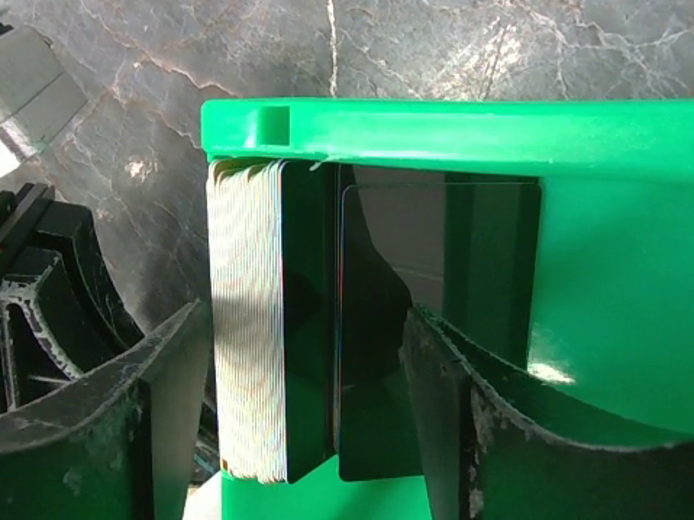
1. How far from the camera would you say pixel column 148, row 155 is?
about 22.2cm
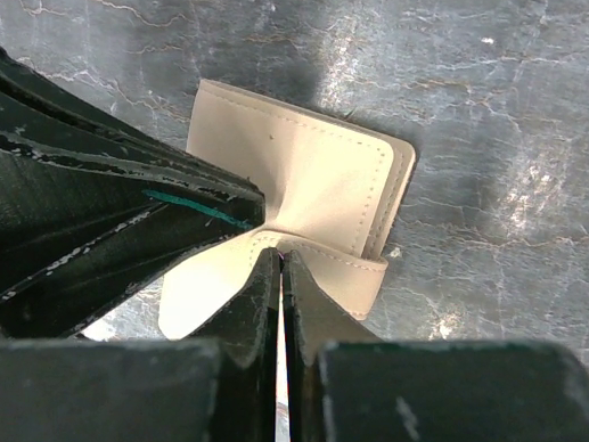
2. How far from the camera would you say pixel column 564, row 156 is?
about 13.2cm
